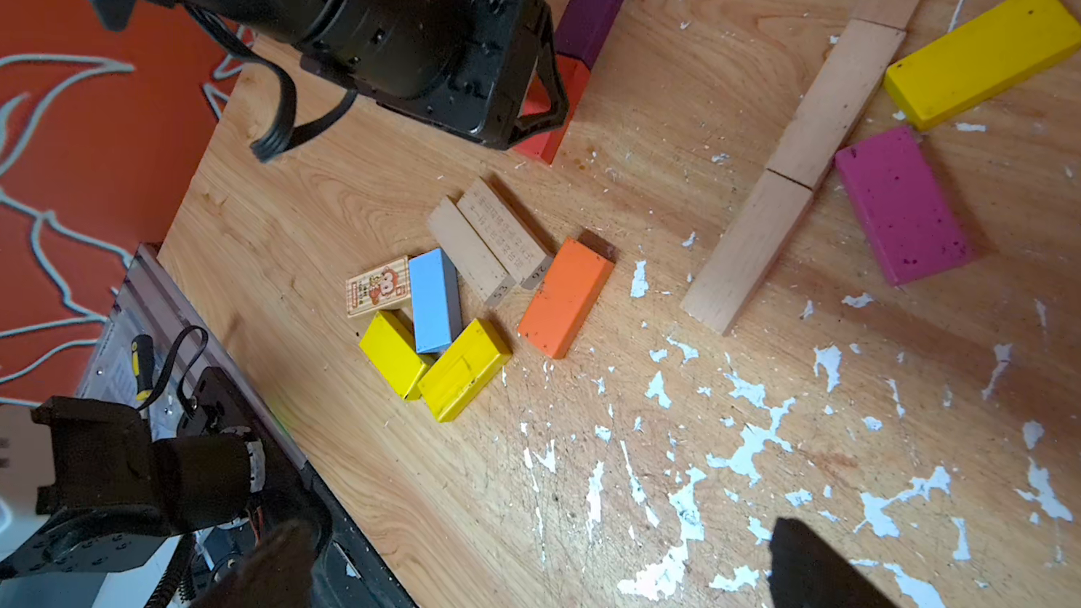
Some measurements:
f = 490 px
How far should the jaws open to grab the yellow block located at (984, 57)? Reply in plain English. The real-world width of the yellow block located at (984, 57) is close to 1.3 inches.
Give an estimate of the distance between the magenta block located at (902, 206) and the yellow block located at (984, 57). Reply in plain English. In the real scene, the magenta block located at (902, 206) and the yellow block located at (984, 57) are separated by 2.6 inches, point to point.
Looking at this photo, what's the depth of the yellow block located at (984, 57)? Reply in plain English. The depth of the yellow block located at (984, 57) is 8.1 inches.
